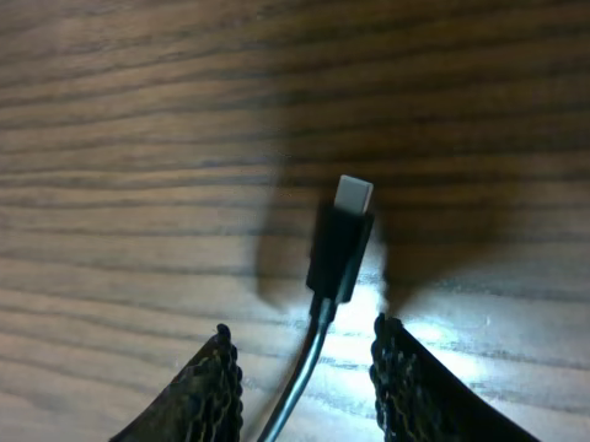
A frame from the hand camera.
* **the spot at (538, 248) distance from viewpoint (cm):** 9
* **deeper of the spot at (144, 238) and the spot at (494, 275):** spot at (144, 238)
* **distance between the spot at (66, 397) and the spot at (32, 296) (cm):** 4
